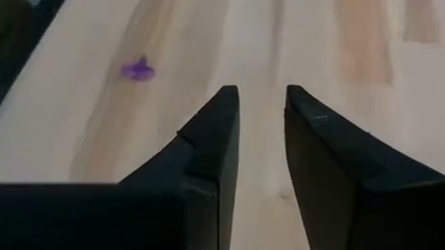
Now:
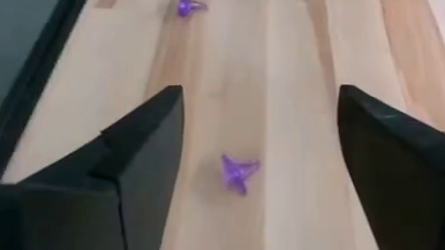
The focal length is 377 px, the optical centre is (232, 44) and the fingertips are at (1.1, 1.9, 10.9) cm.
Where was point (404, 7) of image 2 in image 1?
out of view
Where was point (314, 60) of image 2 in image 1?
[267, 12]
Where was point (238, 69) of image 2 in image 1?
[201, 19]
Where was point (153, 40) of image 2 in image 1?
out of view
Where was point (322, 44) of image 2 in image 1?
[277, 0]
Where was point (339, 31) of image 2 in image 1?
out of view
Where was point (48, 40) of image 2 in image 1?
out of view
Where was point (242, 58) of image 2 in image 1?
[207, 9]
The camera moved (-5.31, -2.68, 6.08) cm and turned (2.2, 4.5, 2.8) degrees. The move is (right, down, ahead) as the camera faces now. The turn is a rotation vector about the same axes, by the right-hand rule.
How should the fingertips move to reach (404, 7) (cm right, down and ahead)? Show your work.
In image 1: out of view, so can't triangulate
Depth ~ 30.3 cm
Right of the camera = (x - centre x) * depth / focal length = (404 - 232) * 30.3 / 377 = 13.8 cm
Down from the camera = (y - centre y) * depth / focal length = (7 - 44) * 30.3 / 377 = -3.0 cm
From the fingertips = (right, down, depth) - fingertips = (13.8, -3.0, 30.3) - (1.1, 1.9, 10.9) = (12.7, -4.9, 19.4) cm
Between the fingers? no
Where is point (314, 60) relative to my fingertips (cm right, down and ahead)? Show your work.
In image 1: (267, 12)
Lens distortion: small
Without the rotation = (267, 12) rotated by (-2.2, -4.5, -2.8) degrees = (236, 26)
Parallax in x = 236 - 314 = -78 px
Pixels from centre = 236 - 232 = 4 px
Depth = (focal length * move right - pixels from centre * move ahead) / parallax = (377 * (-5.31) - 4 * 6.08) / (-78) = (-2001.87 - 24.32) / (-78) = -2026.19 / (-78) = 26.0 cm
Right of the camera = (x - centre x) * depth / focal length = (314 - 232) * 26.0 / 377 = 5.7 cm
Down from the camera = (y - centre y) * depth / focal length = (60 - 44) * 26.0 / 377 = 1.1 cm
From the fingertips = (right, down, depth) - fingertips = (5.7, 1.1, 26.0) - (1.1, 1.9, 10.9) = (4.6, -0.8, 15.1) cm
Between the fingers? no
